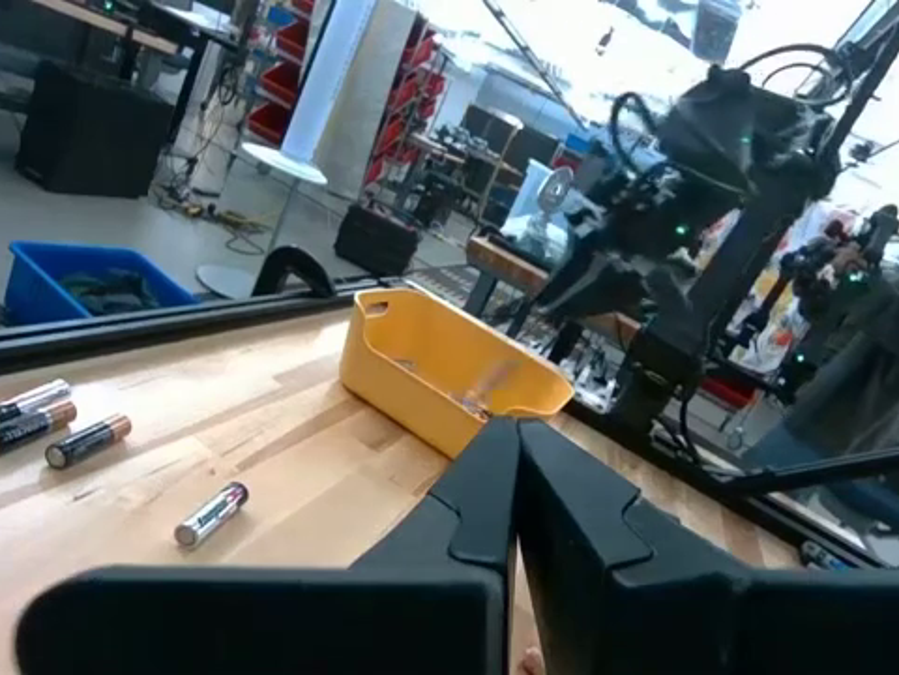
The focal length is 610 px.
Operator: Is the battery seen at (193, 531) on the gripper's right or left side?
Robot: Left
Operator: Would moving the gripper 70 mm in its pointing direction leave it still before the battery seen at (193, 531)? Return a boolean.
Robot: True
